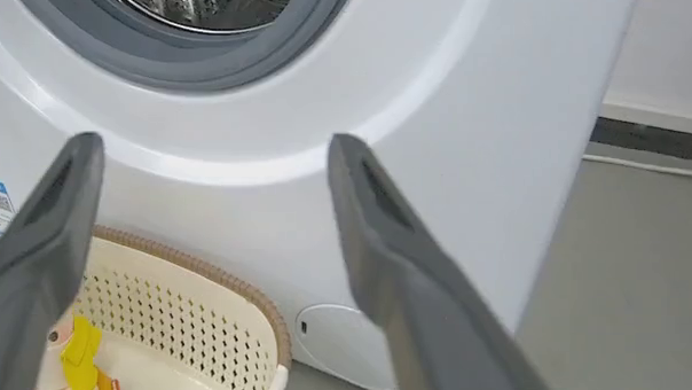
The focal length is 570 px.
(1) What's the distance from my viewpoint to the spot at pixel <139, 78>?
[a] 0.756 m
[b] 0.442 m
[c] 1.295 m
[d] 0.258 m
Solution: b
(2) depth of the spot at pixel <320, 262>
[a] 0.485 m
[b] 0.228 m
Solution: a
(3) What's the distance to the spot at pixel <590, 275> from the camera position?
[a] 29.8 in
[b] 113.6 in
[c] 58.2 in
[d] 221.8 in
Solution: a
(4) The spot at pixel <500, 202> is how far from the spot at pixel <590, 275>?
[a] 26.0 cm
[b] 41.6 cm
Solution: b
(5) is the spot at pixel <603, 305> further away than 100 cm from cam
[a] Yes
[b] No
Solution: b
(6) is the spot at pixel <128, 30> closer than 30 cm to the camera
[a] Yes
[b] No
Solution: b
